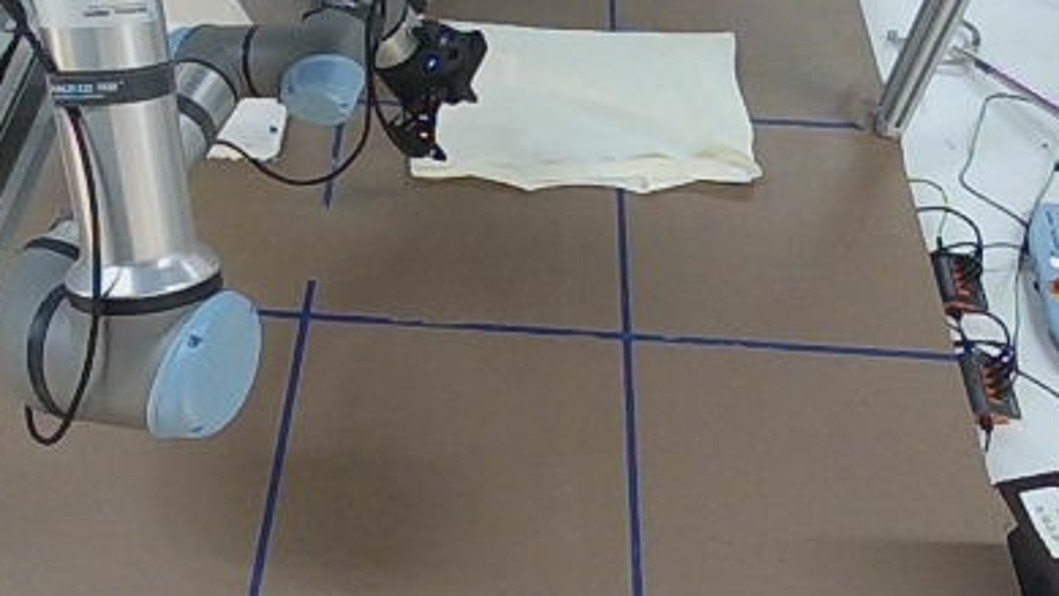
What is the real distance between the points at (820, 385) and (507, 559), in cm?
44.2
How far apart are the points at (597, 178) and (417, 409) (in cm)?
44.4
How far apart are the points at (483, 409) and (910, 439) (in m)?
0.49
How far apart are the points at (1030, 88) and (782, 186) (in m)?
0.60
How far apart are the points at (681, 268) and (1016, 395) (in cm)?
45.6
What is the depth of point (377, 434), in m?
1.16
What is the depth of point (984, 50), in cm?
169.4
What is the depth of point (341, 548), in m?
1.07
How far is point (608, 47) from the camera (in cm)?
153.0
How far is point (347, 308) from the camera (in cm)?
125.9
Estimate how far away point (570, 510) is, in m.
1.10
